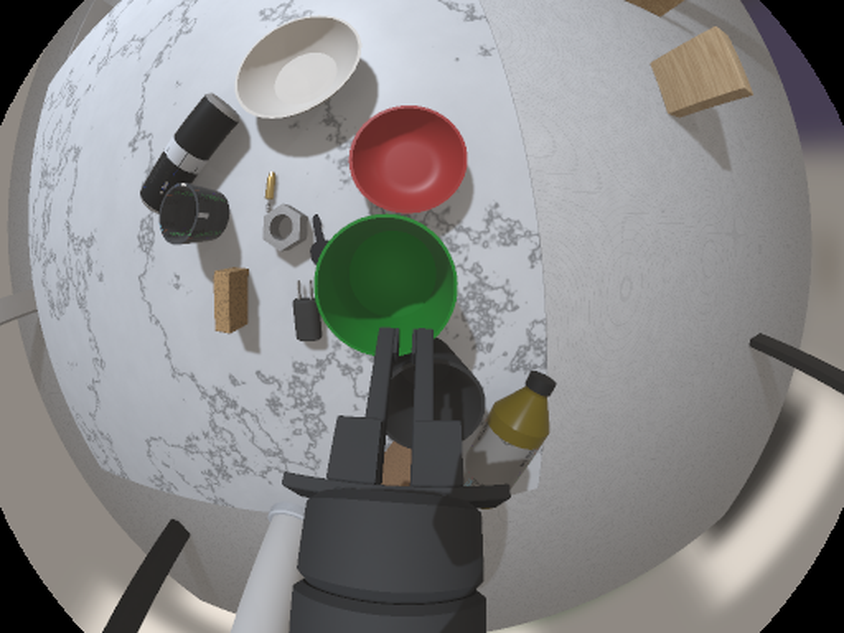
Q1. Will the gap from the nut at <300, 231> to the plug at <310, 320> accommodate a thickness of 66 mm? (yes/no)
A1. No.

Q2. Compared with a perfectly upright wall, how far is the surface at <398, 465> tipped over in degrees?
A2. 0

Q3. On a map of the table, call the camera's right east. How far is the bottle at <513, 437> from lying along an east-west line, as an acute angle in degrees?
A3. 70

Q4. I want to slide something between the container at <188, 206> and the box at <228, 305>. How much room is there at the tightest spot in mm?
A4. 38

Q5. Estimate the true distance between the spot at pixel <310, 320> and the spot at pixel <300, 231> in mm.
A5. 83

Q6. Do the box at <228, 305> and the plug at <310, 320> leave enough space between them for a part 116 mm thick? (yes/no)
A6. No.

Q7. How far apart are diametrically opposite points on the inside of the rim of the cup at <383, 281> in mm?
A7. 90

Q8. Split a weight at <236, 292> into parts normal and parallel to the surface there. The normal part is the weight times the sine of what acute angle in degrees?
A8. 2

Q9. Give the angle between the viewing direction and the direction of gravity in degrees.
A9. 15

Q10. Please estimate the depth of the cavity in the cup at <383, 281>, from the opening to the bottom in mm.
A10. 79

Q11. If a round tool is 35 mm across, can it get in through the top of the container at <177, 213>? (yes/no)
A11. Yes.

